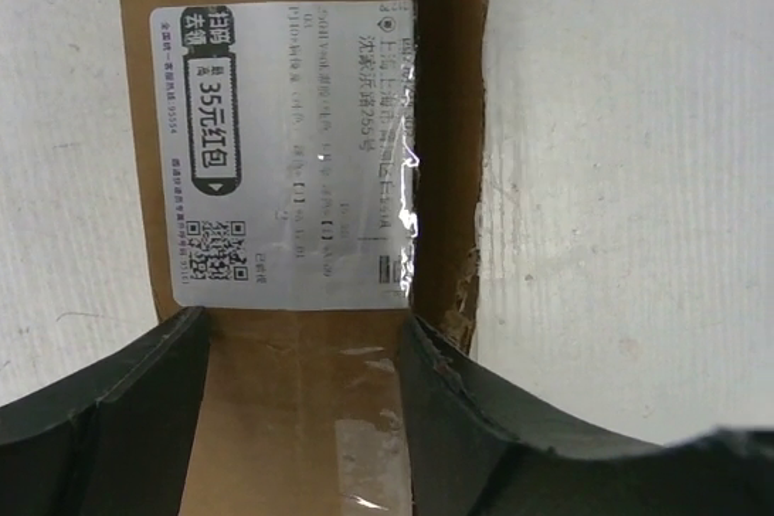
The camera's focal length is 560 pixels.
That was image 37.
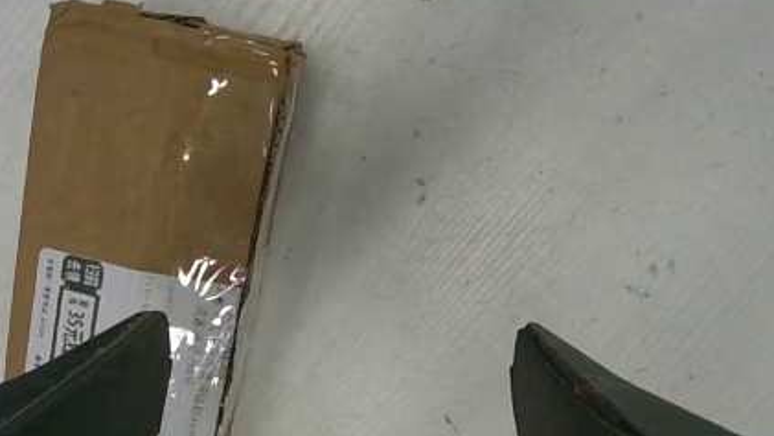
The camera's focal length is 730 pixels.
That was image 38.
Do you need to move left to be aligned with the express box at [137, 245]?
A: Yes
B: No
A
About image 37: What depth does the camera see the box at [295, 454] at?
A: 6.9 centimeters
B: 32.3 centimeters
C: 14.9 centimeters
C
